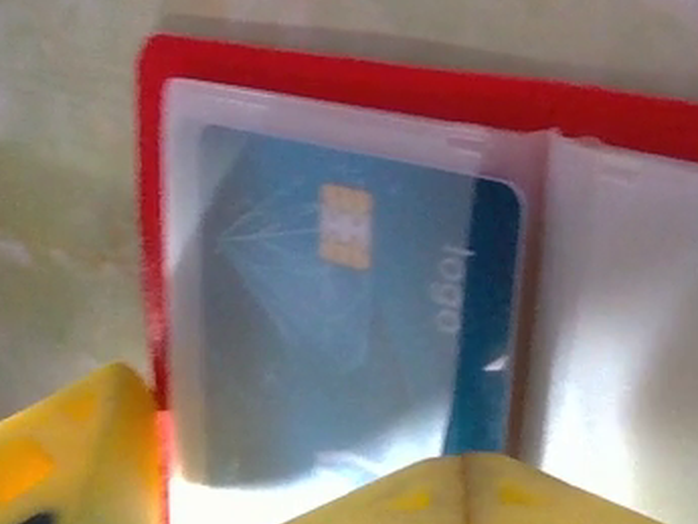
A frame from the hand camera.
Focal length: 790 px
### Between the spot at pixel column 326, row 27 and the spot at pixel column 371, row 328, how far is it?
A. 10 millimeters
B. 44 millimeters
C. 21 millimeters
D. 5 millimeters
B

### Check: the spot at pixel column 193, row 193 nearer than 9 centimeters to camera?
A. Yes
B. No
B

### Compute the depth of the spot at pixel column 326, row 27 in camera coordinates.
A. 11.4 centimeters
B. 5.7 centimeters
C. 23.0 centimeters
A

